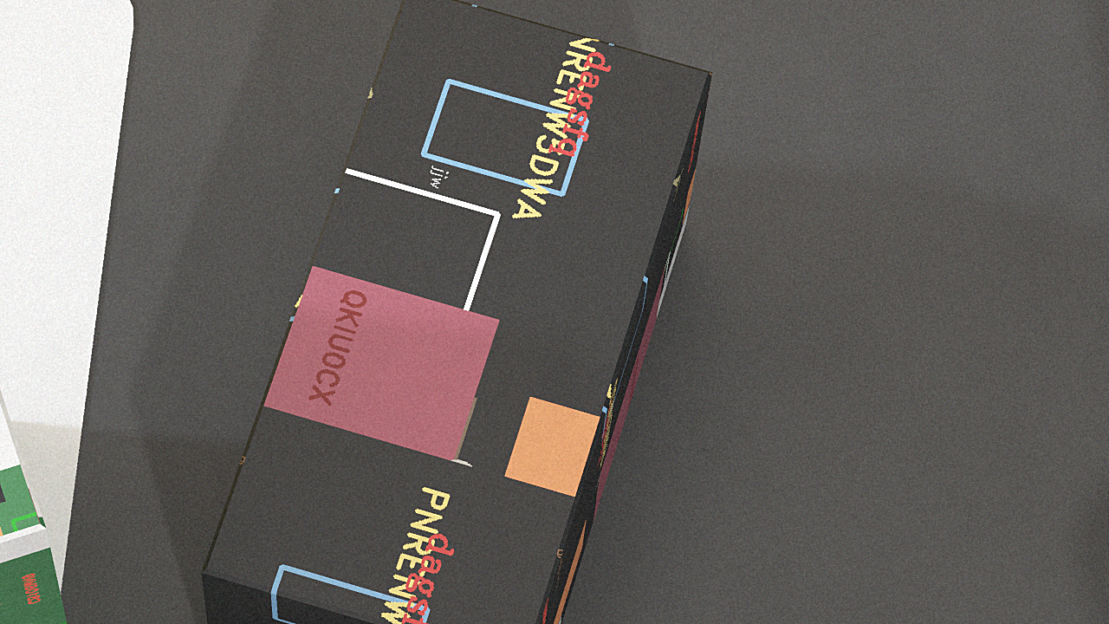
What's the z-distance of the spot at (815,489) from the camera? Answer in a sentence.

The depth is 32.9 inches.

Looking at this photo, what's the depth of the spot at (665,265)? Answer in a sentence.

It's roughly 32.4 inches from the lens.

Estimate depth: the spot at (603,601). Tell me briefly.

32.4 inches from the camera.

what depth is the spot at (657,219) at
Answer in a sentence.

The spot at (657,219) sits about 30.6 inches away.

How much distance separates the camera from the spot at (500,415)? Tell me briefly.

Maybe 29.9 inches.

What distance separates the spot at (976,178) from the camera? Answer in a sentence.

The spot at (976,178) sits about 34.0 inches away.

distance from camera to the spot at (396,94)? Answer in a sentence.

The depth is 30.9 inches.

